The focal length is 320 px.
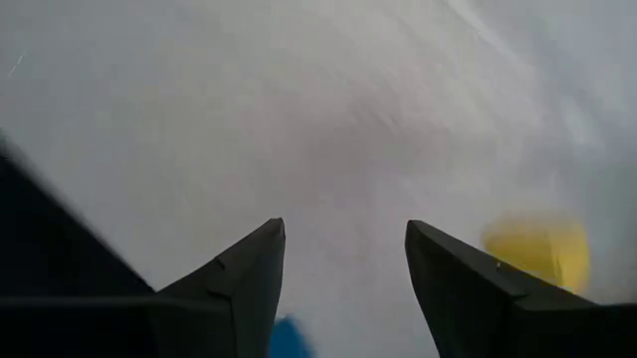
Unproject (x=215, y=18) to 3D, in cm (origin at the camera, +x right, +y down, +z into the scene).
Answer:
(-6.7, -10.6, 20.9)

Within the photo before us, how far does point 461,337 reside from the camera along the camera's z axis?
0.075 m

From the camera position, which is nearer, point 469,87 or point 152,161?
point 469,87

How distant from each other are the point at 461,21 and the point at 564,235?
0.144 meters

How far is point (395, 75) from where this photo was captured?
197 mm

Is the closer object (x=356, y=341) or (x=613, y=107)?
(x=613, y=107)

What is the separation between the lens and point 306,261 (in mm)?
236

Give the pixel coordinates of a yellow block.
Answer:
(537, 249)

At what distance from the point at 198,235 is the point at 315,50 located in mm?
160

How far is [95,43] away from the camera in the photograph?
22.9cm

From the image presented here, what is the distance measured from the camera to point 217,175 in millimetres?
234

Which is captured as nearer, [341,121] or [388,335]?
[341,121]

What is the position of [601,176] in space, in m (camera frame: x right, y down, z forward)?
(0.166, -0.002, 0.187)

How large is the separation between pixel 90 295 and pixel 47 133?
0.472 ft

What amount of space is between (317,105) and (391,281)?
13.2 centimetres

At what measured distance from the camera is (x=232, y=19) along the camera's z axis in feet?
0.681

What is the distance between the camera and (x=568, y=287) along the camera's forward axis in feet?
0.666

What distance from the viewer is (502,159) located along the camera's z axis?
196 mm
